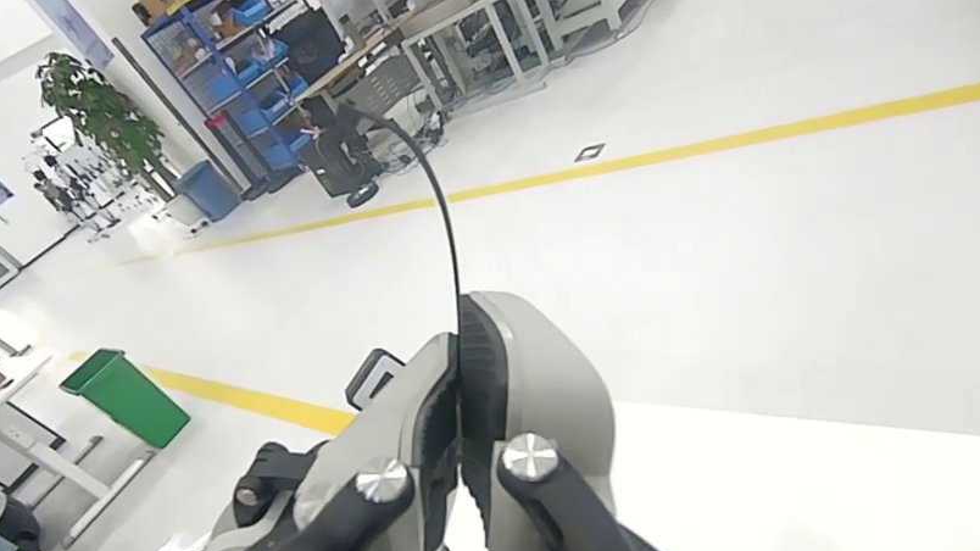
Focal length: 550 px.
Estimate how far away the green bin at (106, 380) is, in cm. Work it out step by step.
Physical span ~ 52.5 cm
Edges: (83, 362), (168, 442)
Apparent span = sqrt((168 - 83)**2 + (442 - 362)**2) = 117 px
Depth = focal length * physical span / apparent span = 550 * 52.5 / 117 = 246.8 cm
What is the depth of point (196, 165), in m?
5.679
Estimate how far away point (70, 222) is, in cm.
682.6
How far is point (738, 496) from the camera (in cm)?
43.6
